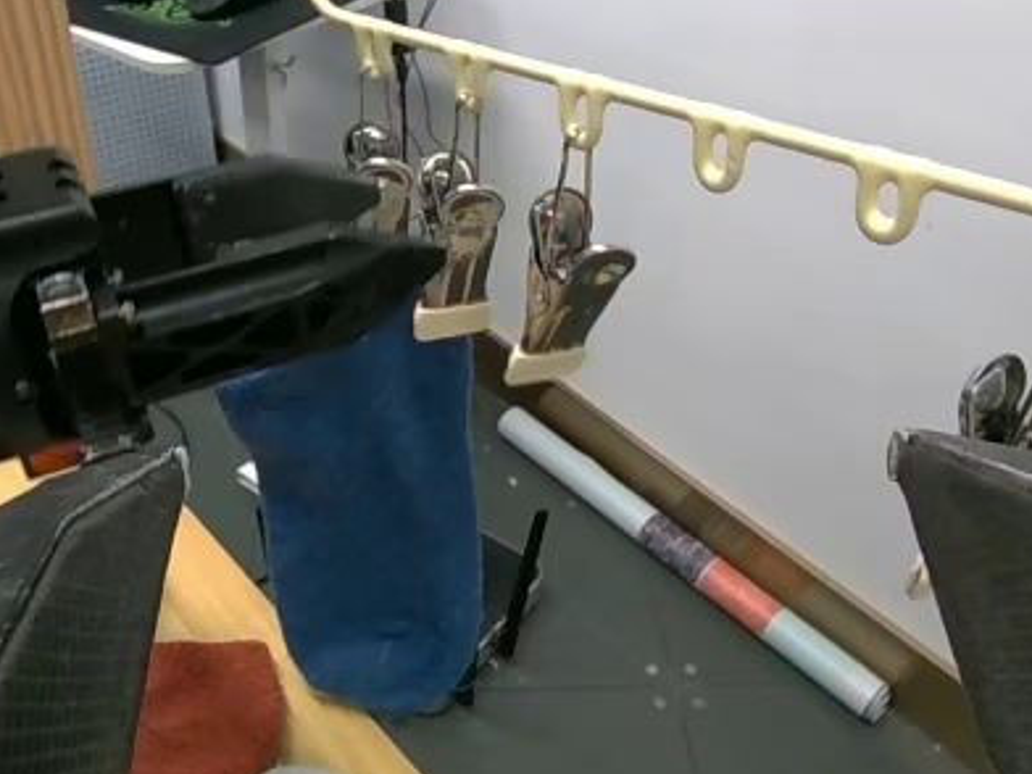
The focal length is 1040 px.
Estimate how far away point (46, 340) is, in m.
0.184
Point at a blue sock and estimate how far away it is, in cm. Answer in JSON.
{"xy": [359, 435], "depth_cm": 31.4}
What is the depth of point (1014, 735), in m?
0.085
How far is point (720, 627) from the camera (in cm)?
123.9
